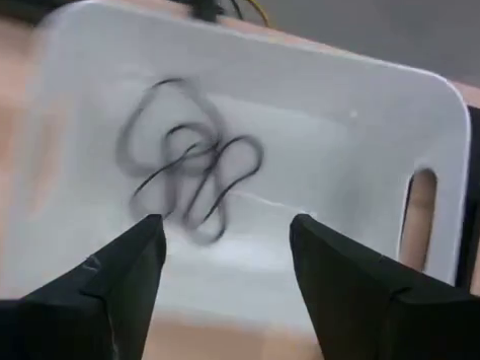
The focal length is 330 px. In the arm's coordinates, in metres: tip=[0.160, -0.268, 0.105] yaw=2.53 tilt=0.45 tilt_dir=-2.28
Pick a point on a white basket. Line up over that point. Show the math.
White basket: at (357, 121)
Spot straight below the gripper: (210, 219)
Error right in the picture: about 0.094 m
Error up in the picture: about 0.064 m
Picture right, in the arm's axes = (cos(yaw), sin(yaw)) = (cos(2.53), sin(2.53)) = (-0.819, 0.574)
Picture up, in the arm's axes = (-sin(yaw), cos(yaw)) = (-0.574, -0.819)
Move = error right * picture right + error up * picture up = 0.094 * (-0.819, 0.574) + 0.064 * (-0.574, -0.819) = (-0.114, 0.002) m
Target = tip + move = (0.160, -0.268) + (-0.114, 0.002) = (0.046, -0.266) m
Distance to move = sqrt((-0.114)^2 + 0.002^2) = 0.114 m
Lined up already (within 0.02 m)? 0.114 >= 0.02, so no
